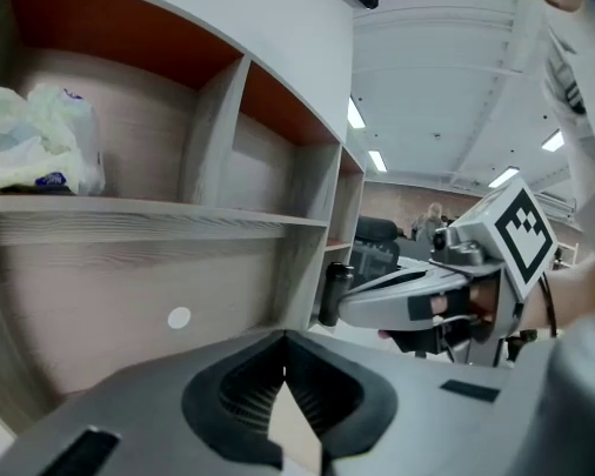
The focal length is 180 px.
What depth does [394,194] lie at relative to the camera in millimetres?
4836

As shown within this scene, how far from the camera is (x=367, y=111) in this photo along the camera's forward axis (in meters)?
2.415

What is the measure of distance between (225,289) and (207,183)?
270mm

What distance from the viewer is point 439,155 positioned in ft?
10.160

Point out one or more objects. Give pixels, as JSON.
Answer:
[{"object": "crumpled plastic bag", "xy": [19, 139]}]

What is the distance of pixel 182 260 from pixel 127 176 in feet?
0.556

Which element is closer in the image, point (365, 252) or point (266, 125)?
point (266, 125)

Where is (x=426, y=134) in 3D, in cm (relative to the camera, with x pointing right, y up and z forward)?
(230.7, 184.5, 256.5)

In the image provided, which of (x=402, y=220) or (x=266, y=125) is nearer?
(x=266, y=125)

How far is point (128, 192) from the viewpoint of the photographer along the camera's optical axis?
19.2cm

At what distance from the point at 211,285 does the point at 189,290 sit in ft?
0.162

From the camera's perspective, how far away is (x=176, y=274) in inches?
11.05

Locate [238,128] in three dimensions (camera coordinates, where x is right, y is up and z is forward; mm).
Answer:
(-119, 228, 323)

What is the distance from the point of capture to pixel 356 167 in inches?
23.14

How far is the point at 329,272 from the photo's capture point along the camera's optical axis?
57.4 cm

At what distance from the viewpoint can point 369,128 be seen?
2.928m

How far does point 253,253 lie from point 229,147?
28.9 centimetres

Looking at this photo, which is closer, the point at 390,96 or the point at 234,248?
the point at 234,248
